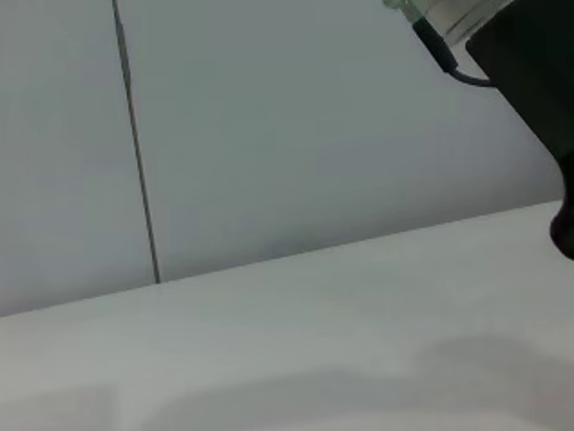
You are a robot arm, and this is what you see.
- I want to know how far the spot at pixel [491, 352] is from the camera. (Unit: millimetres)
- 629 mm
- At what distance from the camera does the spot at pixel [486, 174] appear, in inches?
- 37.2 in
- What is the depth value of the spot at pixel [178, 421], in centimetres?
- 57.7 cm
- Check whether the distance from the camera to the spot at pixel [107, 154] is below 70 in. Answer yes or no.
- Yes
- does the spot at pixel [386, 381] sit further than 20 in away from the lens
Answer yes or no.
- Yes
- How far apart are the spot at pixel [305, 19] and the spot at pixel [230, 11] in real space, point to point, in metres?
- 0.062 m
